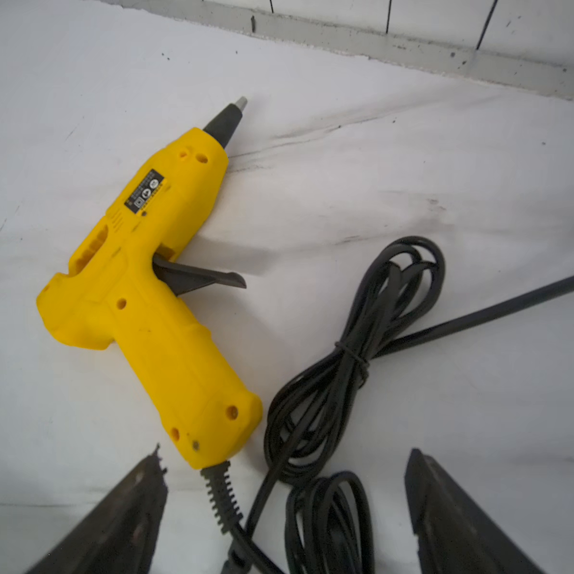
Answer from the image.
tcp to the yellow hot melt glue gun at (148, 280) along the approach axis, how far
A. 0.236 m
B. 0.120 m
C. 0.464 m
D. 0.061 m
D

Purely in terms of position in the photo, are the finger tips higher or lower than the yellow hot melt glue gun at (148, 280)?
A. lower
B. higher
A

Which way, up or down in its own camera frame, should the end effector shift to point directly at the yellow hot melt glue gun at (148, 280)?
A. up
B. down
A

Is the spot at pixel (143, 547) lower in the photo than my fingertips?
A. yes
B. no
A

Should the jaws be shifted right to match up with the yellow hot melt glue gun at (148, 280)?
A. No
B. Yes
A

